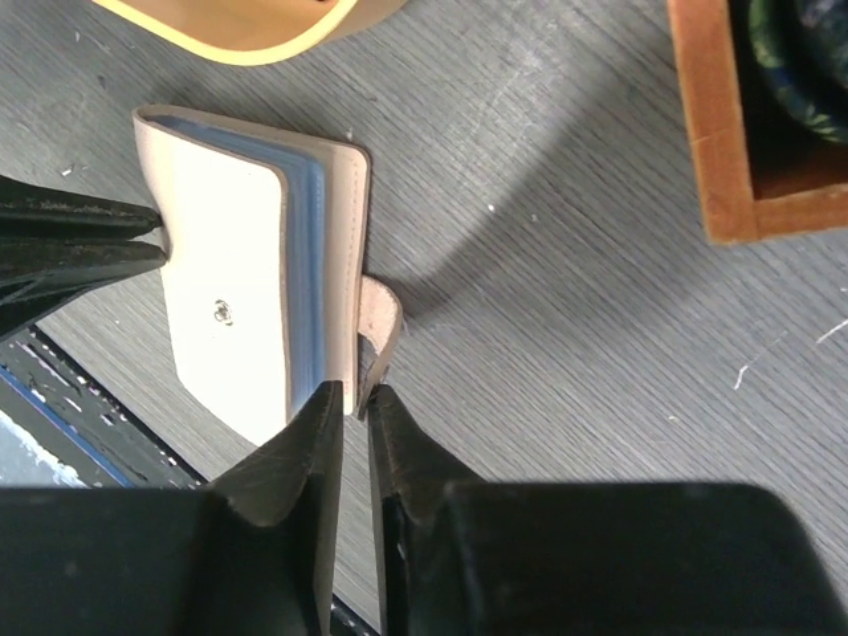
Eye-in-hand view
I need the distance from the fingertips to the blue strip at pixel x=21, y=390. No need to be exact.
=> Distance from the claw tips to the blue strip at pixel x=21, y=390 is estimated at 291 millimetres.
